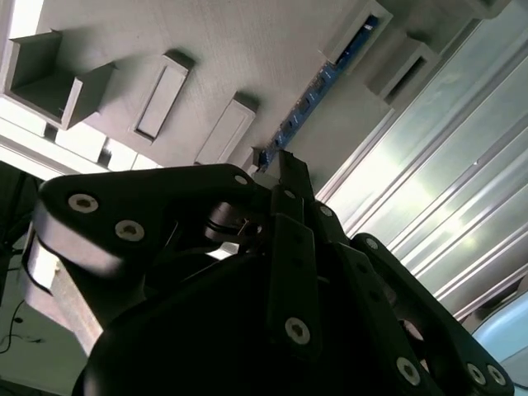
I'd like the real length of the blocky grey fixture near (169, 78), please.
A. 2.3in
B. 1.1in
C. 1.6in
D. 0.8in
A
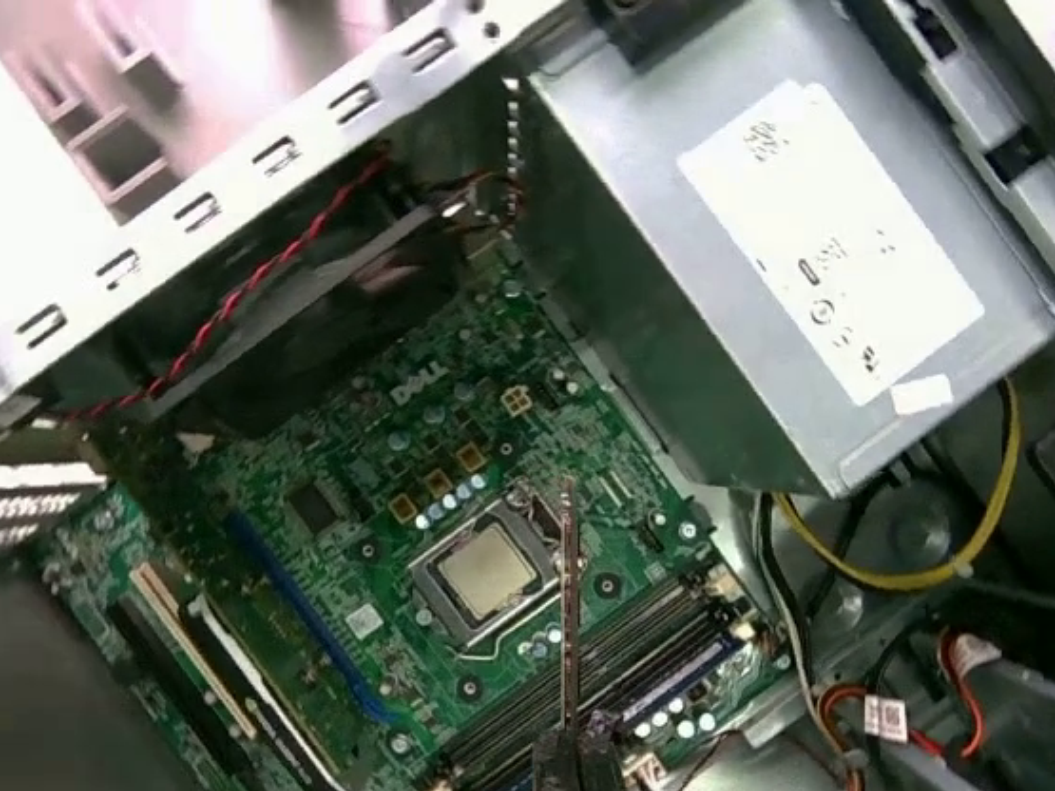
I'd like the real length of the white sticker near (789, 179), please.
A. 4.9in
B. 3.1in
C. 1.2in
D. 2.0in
B
